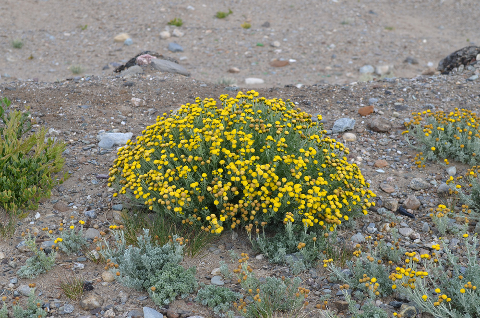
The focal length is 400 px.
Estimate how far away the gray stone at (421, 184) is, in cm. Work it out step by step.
Endpoints: (409, 186), (429, 183)
Physical size ≈ 25.8 cm
Size in pixels = √((429 − 409)² + (186 − 183)²) = 20 px
Depth = focal length × physical size / size in pixels = 400 × 25.8 / 20 = 516.0 cm
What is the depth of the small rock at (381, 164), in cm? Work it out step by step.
Endpoints: (374, 162), (387, 164)
Physical size ≈ 18.4 cm
Size in pixels = √((387 − 374)² + (164 − 162)²) = 13 px
Depth = focal length × physical size / size in pixels = 400 × 18.4 / 13 = 566.2 cm
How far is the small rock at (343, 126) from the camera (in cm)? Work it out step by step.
Endpoints: (332, 126), (355, 121)
Physical size ≈ 36.6 cm
Size in pixels = √((355 − 332)² + (126 − 121)²) = 24 px
Depth = focal length × physical size / size in pixels = 400 × 36.6 / 24 = 610.0 cm
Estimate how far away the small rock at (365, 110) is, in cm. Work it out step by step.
Endpoints: (357, 112), (374, 107)
Physical size ≈ 28.4 cm
Size in pixels = √((374 − 357)² + (112 − 107)²) = 18 px
Depth = focal length × physical size / size in pixels = 400 × 28.4 / 18 = 631.1 cm
